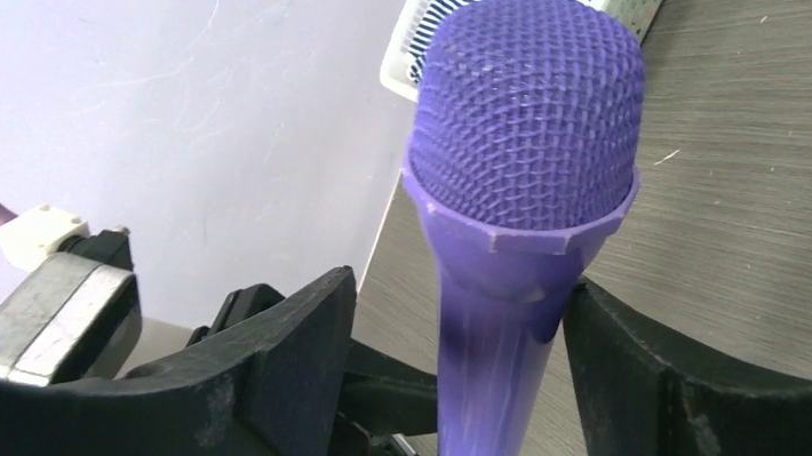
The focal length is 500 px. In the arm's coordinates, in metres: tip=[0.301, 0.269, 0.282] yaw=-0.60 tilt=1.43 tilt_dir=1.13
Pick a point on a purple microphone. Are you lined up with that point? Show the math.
Purple microphone: pixel (520, 181)
Going straight down, the gripper lands at: (783, 384)
Offset right in the picture ≈ 0.059 m (as if seen from straight overhead; perspective puts the point's pixel left of the landing spot)
Offset up in the picture ≈ -0.007 m (as if seen from straight overhead; perspective puts the point's pixel above the landing spot)
Picture right, in the arm's axes = (cos(yaw), sin(yaw)) = (cos(-0.60), sin(-0.60)) = (0.825, -0.565)
Picture up, in the arm's axes = (-sin(yaw), cos(yaw)) = (0.565, 0.825)
Move = offset right × picture right + offset up × picture up = 0.059 × (0.825, -0.565) + (-0.007) × (0.565, 0.825) = (0.045, -0.039) m
Target = tip + move = (0.301, 0.269) + (0.045, -0.039) = (0.346, 0.230) m
Length of the move = √(0.045² + (-0.039)²) = 0.060 m
Lined up (within 0.02 m)? 0.060 ≥ 0.02, so no
